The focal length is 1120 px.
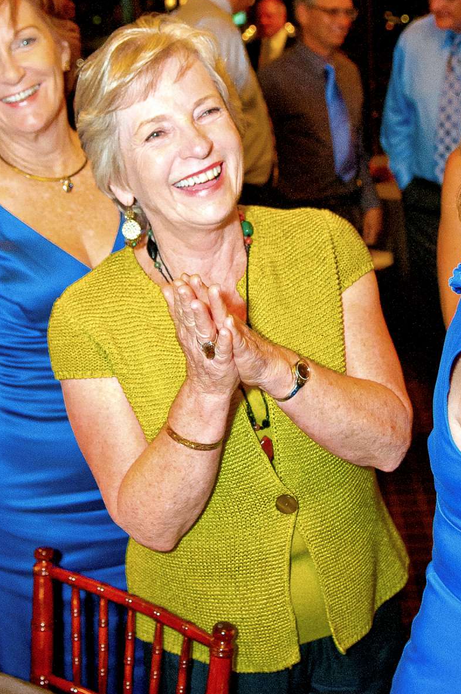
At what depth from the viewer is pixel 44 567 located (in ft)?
5.85

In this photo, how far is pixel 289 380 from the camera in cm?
158

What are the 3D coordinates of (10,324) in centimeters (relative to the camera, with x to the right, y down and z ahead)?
(-45, -4, 226)

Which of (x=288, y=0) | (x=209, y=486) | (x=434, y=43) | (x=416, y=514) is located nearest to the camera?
(x=209, y=486)

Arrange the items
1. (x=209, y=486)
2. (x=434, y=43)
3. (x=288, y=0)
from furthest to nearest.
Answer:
(x=288, y=0), (x=434, y=43), (x=209, y=486)

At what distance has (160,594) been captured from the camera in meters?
1.79

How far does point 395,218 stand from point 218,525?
5.25m

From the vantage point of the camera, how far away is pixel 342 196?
19.2 feet

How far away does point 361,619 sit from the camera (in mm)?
1758

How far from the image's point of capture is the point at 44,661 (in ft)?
5.85

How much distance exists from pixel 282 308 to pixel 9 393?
0.76 metres

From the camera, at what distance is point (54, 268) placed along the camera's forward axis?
225 cm

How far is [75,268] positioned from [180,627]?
930mm

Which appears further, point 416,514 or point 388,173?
point 388,173

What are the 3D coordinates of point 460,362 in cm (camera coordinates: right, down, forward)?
(27, 2, 133)

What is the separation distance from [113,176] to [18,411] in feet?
2.23

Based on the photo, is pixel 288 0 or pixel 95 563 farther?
pixel 288 0

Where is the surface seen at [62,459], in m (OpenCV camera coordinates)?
(-0.34, 0.23, 2.24)

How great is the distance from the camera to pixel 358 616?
1751mm

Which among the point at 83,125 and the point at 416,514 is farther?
the point at 416,514

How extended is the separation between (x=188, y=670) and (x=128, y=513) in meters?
0.25

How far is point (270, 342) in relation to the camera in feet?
5.27

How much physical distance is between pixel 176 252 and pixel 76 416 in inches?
12.2
